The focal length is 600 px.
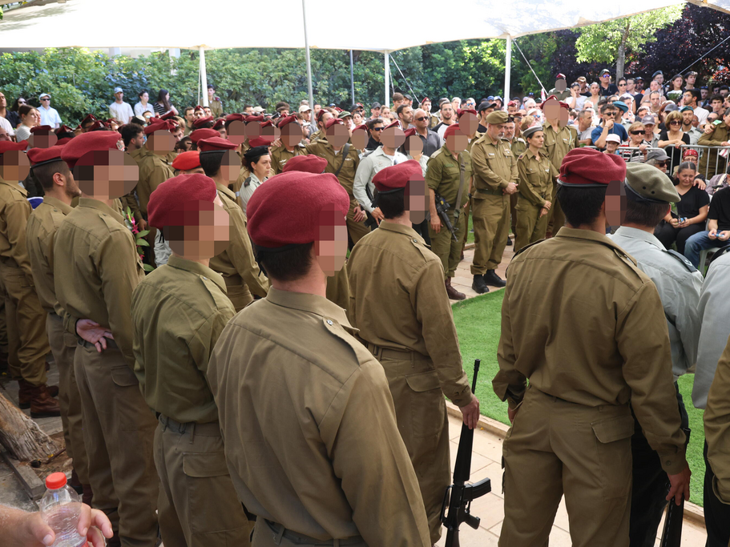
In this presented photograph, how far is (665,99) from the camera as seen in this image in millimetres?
14908

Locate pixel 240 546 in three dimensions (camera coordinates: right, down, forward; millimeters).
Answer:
(-476, 1048, 2290)

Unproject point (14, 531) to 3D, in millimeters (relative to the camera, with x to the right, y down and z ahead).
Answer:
(-841, 618, 1434)

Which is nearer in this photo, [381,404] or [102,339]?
[381,404]

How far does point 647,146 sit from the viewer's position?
8889 mm

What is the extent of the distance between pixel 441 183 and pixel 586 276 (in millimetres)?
5029

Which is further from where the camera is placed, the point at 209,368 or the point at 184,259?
the point at 184,259

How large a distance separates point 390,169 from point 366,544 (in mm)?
1999

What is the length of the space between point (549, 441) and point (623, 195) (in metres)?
1.02

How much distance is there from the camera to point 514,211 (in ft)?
28.5

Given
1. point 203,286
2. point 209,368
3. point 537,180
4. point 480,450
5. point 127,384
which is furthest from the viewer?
point 537,180

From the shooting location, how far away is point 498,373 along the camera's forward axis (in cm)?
270

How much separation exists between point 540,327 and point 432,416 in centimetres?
87

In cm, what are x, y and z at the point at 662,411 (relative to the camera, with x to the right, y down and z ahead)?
(108, 50, 215)

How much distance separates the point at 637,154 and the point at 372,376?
880cm

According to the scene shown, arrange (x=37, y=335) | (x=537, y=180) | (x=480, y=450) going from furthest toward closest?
(x=537, y=180)
(x=37, y=335)
(x=480, y=450)

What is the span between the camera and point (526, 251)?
252 cm

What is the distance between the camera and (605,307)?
217 cm

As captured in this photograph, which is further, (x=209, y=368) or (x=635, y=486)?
(x=635, y=486)

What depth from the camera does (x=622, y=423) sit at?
229 centimetres

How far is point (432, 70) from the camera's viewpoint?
106 feet

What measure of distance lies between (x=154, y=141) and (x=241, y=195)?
205 cm

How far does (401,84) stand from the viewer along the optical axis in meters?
31.9
